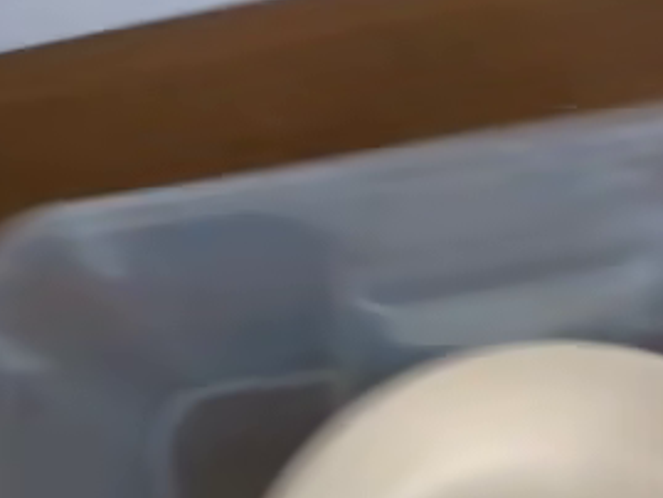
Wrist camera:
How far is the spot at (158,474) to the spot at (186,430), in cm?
Roughly 2.0 cm in a straight line.

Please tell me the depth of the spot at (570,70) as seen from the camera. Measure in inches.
Around 14.1 in.

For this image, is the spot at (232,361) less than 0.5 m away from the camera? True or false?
true

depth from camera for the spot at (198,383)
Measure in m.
Maybe 0.307 m.

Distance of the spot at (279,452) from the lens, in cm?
Its depth is about 29.7 cm.

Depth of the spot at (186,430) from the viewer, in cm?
It's roughly 30.2 cm from the lens.

